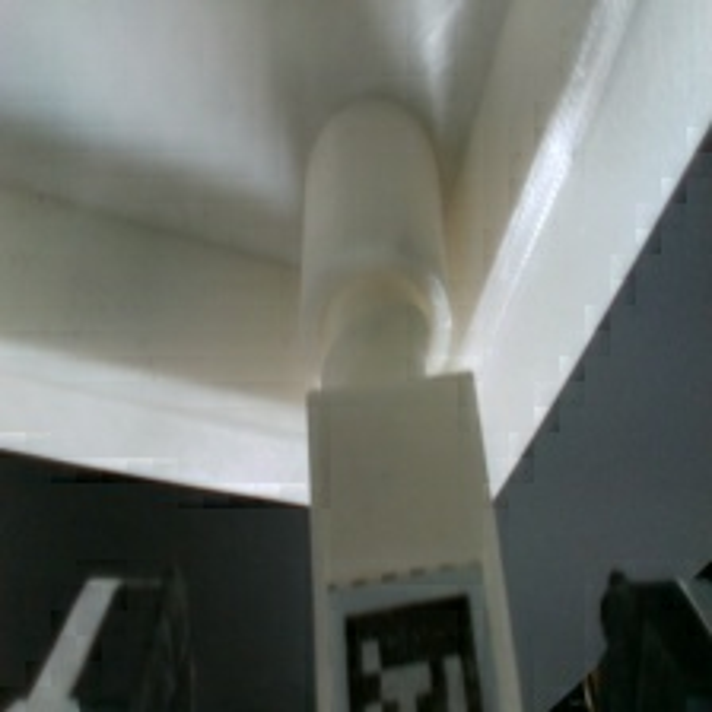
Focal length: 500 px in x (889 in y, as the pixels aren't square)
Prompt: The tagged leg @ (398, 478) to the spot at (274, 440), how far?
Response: 5.1 cm or so.

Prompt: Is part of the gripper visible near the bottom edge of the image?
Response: Yes, on both sides

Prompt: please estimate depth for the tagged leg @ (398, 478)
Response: Roughly 8.5 cm from the viewpoint.

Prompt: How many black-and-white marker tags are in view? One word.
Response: One

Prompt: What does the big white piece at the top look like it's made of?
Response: Looks like smooth white plastic

